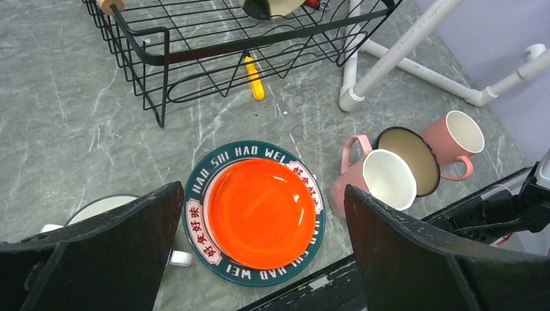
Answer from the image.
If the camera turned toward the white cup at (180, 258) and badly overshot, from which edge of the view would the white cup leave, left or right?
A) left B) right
B
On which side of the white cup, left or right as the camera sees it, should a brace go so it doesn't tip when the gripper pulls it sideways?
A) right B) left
A
